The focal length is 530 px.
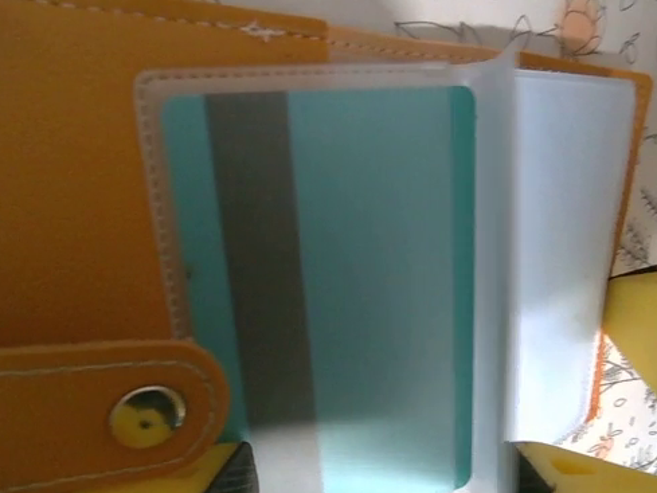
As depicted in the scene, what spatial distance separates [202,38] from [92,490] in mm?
67

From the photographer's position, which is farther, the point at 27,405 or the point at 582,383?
the point at 582,383

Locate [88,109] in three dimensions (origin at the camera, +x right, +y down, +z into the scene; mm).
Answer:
(-33, -19, 75)

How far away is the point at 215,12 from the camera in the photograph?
0.269 ft

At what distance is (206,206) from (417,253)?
0.04 m

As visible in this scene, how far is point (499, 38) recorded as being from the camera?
118 mm

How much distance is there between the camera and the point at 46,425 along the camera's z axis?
7.0cm

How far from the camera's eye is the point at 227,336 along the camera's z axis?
88mm

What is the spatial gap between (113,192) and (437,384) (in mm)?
76

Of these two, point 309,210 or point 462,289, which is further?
point 462,289

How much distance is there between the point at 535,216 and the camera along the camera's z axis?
0.11 metres

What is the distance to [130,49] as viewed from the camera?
0.08 metres

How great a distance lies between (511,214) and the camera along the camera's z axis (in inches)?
4.21

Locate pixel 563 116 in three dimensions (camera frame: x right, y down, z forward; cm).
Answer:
(5.1, -2.8, 11.1)

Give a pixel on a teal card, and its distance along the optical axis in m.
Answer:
(378, 288), 0.101 m

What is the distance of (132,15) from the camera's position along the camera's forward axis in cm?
7.6

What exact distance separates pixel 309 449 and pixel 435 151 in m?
0.06

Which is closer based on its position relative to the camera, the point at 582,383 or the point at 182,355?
the point at 182,355

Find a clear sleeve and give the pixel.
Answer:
(559,247)
